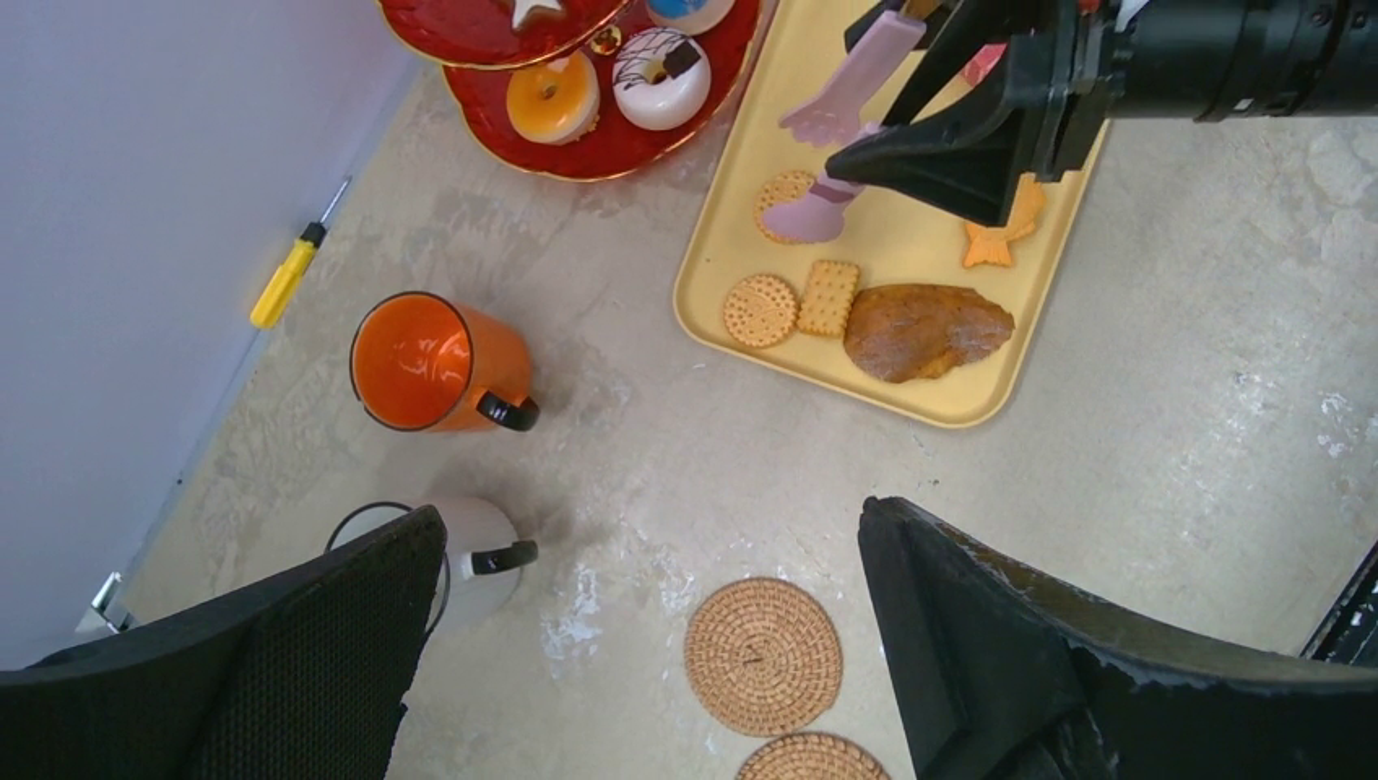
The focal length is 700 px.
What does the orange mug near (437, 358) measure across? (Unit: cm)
11.1
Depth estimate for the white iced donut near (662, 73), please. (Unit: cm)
46.1
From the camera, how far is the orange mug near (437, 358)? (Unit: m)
0.489
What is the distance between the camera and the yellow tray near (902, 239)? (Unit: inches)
17.5
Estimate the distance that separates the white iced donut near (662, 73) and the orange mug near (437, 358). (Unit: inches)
9.7
